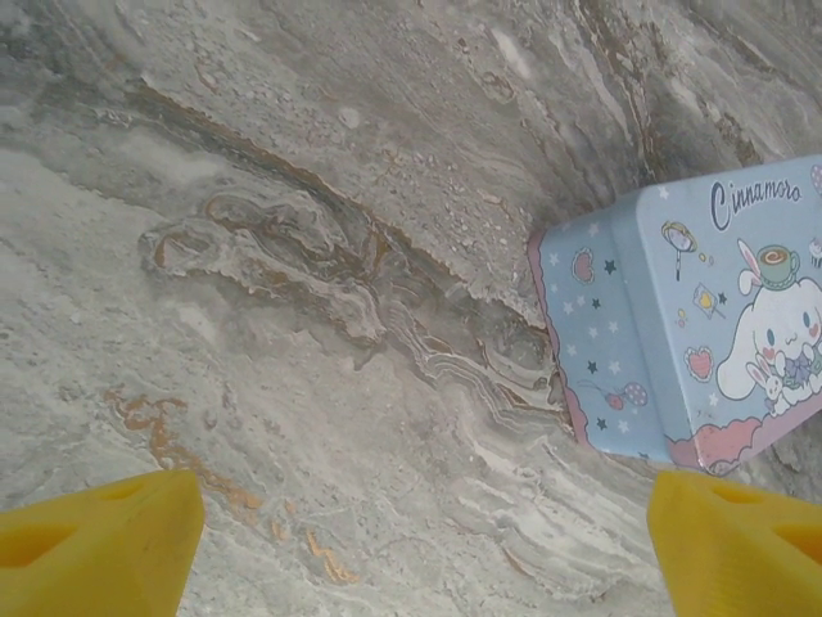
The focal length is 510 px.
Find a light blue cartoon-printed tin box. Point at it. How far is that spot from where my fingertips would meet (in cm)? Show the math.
Where the fingertips would meet: at (424, 499), depth ≈ 9.3 cm
Light blue cartoon-printed tin box: at (681, 295), depth ≈ 21.3 cm
Forward = object depth - fingertip depth = 21.3 - 9.3 = 12.0 cm
Right of the fingertips ≈ 11.1 cm
Down from the fingertips ≈ -4.1 cm
Straight-line distance = √(forward² + right² + down²) = √(12.0² + 11.1² + (-4.1)²) = 16.9 cm
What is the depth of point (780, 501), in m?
0.076
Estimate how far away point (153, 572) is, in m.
0.079
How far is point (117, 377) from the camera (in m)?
0.181
